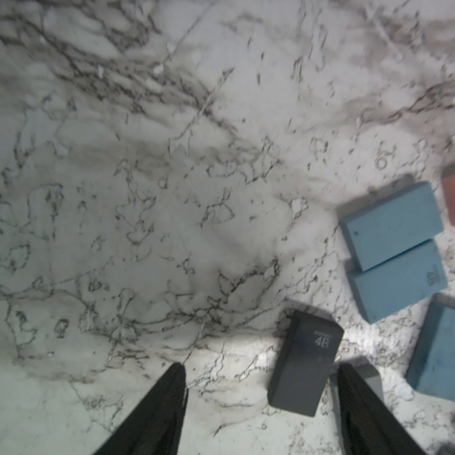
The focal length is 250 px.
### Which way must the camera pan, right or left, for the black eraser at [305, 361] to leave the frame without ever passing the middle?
left

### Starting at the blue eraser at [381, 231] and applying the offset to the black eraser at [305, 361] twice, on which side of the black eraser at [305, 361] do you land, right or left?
left

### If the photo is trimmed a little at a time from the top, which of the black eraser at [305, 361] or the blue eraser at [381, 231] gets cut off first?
the blue eraser

